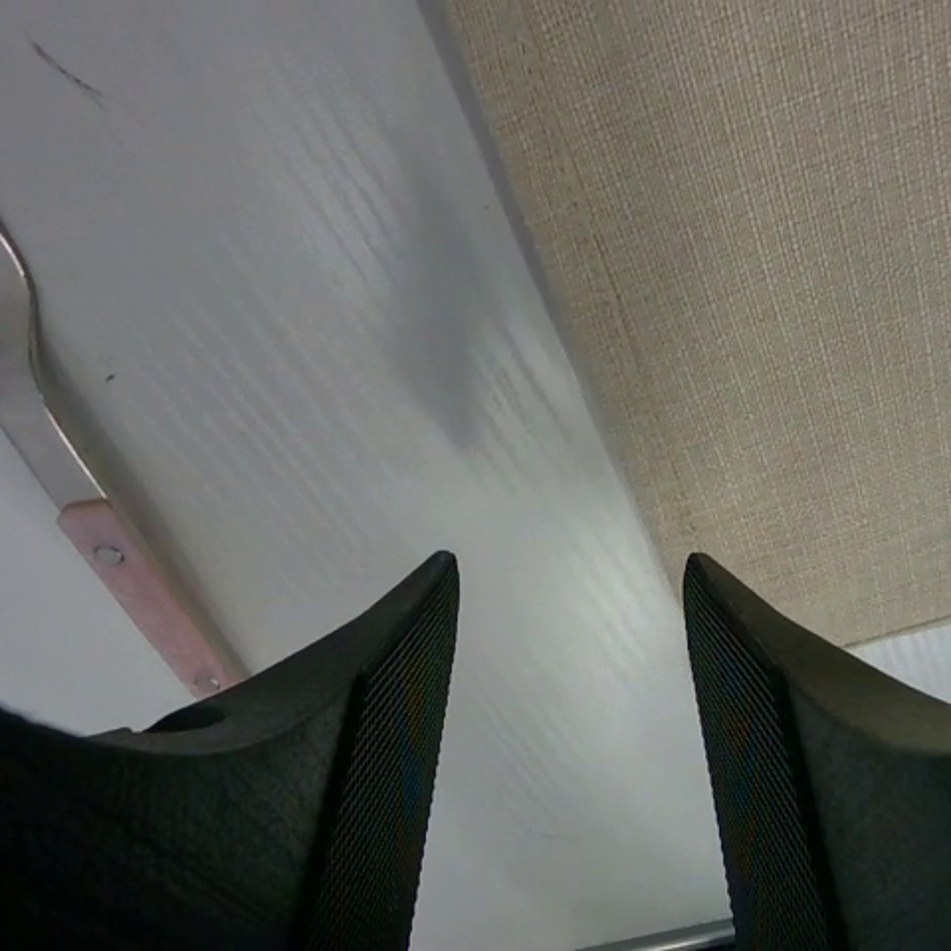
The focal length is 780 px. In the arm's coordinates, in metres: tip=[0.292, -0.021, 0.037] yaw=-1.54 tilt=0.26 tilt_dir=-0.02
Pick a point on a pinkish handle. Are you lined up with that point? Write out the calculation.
Pinkish handle: at (94, 526)
Going straight down, the gripper lands at: (568, 491)
Error right in the picture ≈ -0.101 m
Error up in the picture ≈ -0.003 m
Picture right, in the arm's axes = (cos(yaw), sin(yaw)) = (cos(-1.54), sin(-1.54)) = (0.031, -1.000)
Picture up, in the arm's axes = (-sin(yaw), cos(yaw)) = (1.000, 0.031)
Move = error right · picture right + error up · picture up = -0.101 · (0.031, -1.000) + (-0.003) · (1.000, 0.031) = (-0.006, 0.101) m
New position = tip + move = (0.292, -0.021) + (-0.006, 0.101) = (0.286, 0.080) m
Distance to move = √((-0.006)² + 0.101²) = 0.101 m
Lined up (within 0.02 m)? 0.101 ≥ 0.02, so no
